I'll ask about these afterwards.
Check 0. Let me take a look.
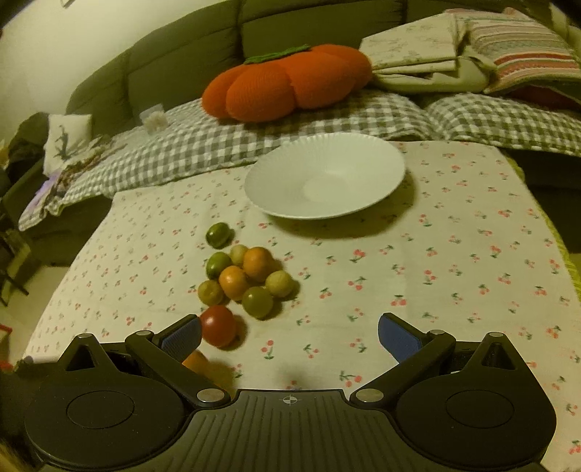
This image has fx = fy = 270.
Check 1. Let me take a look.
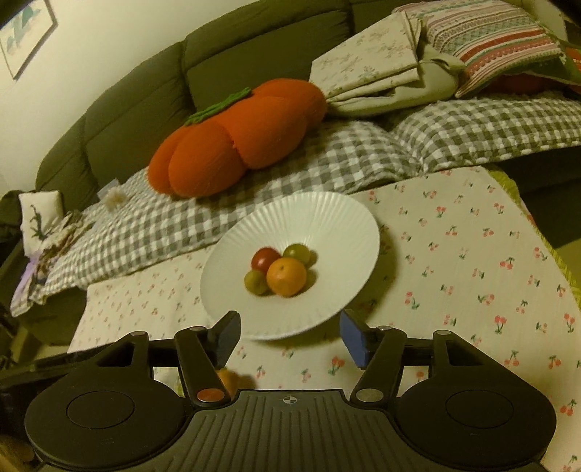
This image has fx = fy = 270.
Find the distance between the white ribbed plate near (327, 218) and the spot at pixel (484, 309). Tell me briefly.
About 8.3 inches apart.
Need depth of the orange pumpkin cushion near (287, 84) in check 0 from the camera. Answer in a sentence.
I'd estimate 15.6 inches.
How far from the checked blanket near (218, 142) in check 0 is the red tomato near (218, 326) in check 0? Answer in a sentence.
The distance is about 15.1 inches.
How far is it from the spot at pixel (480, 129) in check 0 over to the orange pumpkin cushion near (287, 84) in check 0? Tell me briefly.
Around 13.6 inches, point to point.
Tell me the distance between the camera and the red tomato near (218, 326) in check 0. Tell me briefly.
Maybe 9.1 inches.
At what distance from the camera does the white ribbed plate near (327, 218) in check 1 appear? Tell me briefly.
13.1 inches or so.
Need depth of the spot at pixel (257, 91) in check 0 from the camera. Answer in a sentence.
I'd say 15.8 inches.
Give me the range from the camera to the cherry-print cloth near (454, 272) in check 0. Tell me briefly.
9.0 inches.
